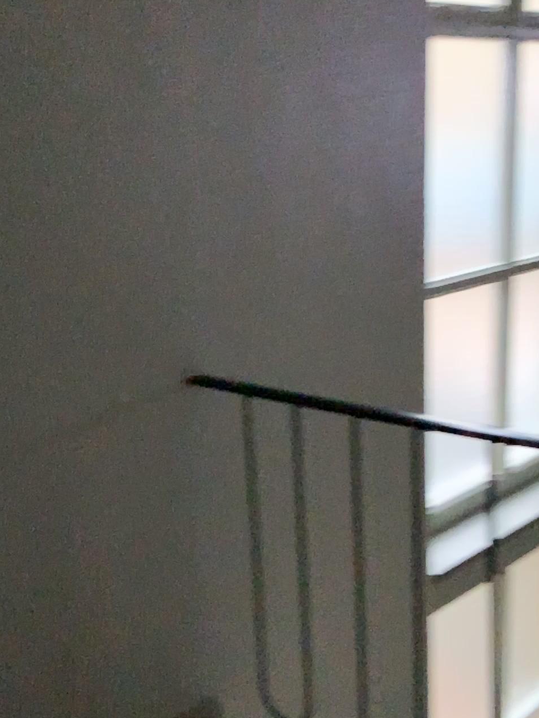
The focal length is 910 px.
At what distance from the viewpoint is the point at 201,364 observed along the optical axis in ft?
6.94

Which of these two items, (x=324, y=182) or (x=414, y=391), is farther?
(x=414, y=391)

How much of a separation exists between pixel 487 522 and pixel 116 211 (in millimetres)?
1998

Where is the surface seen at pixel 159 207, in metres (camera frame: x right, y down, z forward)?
(-0.24, -0.33, 1.97)

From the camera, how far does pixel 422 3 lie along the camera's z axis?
2.51 meters

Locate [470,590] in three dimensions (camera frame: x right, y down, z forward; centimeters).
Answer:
(74, 85, 333)

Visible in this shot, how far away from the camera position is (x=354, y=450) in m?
2.02

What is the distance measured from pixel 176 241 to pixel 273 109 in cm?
42

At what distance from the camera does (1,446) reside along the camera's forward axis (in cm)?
177

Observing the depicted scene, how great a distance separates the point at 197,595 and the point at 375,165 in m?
1.22

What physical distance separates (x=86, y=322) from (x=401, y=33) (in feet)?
4.03

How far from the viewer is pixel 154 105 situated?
6.31ft

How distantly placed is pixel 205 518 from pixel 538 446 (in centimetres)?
93

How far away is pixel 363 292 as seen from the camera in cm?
250

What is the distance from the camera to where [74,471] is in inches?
74.7

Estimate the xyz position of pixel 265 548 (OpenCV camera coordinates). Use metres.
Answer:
(-0.01, 0.49, 2.34)

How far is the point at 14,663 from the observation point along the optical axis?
1.85 meters

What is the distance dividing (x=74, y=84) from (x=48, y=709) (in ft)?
4.30

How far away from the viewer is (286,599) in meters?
2.42
